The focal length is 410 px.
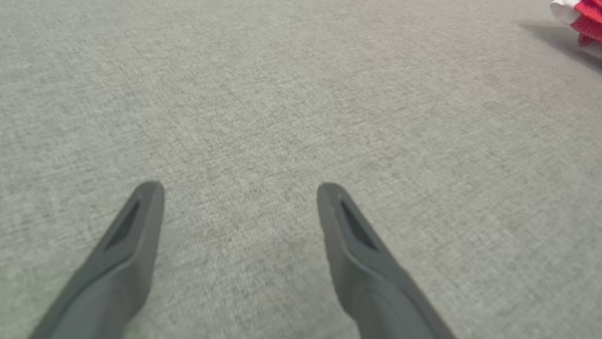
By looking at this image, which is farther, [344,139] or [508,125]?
[508,125]

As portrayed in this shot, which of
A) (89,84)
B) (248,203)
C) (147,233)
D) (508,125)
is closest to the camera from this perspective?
(147,233)

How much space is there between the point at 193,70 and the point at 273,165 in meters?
0.064

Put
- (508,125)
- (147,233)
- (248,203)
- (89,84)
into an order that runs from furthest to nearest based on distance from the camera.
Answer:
(508,125) → (89,84) → (248,203) → (147,233)

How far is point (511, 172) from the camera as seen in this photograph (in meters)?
0.172

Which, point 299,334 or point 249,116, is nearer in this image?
point 299,334

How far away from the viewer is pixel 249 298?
10.4 cm

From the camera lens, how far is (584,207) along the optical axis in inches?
6.66

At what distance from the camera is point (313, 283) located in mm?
112

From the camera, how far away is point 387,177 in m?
0.150

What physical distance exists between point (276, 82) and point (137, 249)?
11.5 centimetres

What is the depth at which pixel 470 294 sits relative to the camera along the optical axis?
12.5cm

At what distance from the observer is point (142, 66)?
0.166 metres

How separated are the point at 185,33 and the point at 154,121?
7.2cm

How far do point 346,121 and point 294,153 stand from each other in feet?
0.109

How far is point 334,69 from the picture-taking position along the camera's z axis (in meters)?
0.199

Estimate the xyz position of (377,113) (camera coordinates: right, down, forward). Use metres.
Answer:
(0.032, -0.024, 0.178)

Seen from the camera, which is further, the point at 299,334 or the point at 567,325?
the point at 567,325

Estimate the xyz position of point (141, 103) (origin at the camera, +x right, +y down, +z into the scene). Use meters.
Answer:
(-0.060, -0.025, 0.148)

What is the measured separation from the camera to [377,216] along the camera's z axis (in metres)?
0.136

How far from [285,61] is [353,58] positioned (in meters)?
0.039

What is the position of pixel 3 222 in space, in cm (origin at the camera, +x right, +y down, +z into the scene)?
(-8.0, 1.4, 10.0)

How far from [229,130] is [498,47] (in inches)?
7.90
